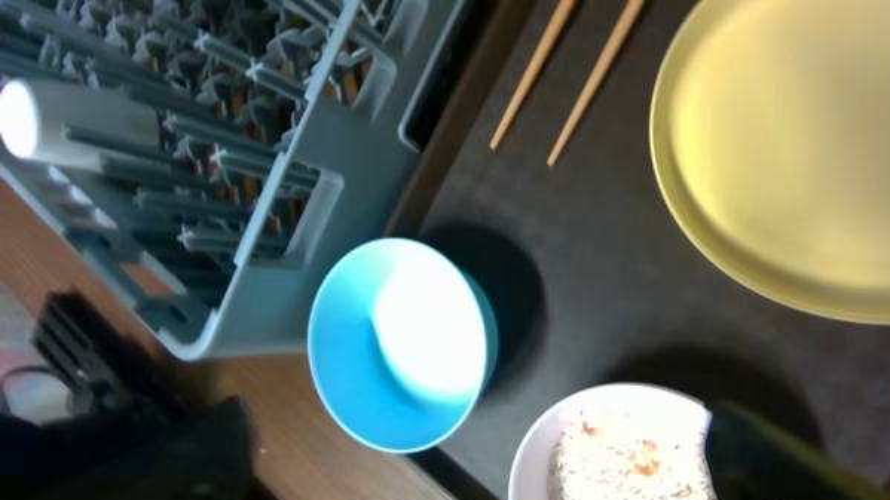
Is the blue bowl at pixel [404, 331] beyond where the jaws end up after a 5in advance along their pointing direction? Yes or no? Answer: yes
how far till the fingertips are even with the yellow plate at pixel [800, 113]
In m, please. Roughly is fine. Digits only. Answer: 0.17
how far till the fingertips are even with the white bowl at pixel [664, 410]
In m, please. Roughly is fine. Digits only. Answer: 0.11
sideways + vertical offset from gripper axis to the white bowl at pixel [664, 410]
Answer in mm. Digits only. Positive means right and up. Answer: (93, -88)
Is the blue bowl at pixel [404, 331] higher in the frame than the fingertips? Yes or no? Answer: yes
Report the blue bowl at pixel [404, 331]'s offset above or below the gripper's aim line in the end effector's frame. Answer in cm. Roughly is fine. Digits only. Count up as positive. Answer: -10
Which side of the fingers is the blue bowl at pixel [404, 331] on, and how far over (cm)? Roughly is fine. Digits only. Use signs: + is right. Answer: -4
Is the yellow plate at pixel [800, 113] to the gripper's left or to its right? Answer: right
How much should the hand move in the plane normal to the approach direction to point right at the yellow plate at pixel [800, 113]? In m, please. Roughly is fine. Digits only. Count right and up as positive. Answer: (0.16, 0.04)
